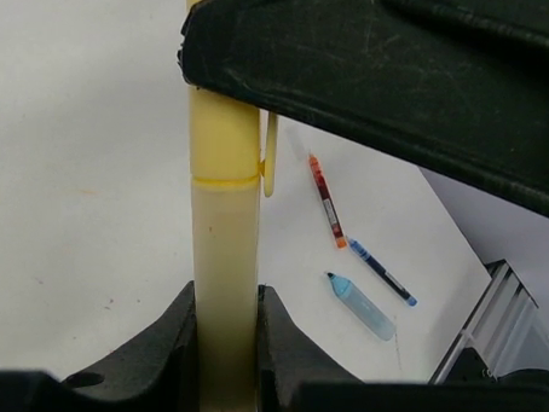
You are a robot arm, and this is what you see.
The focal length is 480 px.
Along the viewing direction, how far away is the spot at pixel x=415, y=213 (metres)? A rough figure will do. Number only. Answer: 0.65
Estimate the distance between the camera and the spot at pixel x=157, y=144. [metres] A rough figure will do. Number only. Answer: 0.45
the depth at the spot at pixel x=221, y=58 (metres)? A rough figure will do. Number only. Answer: 0.08
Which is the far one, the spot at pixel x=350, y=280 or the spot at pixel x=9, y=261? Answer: spot at pixel x=350, y=280
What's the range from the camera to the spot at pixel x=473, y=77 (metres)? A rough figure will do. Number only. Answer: 0.08
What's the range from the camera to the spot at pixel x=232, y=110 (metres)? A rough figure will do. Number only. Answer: 0.09
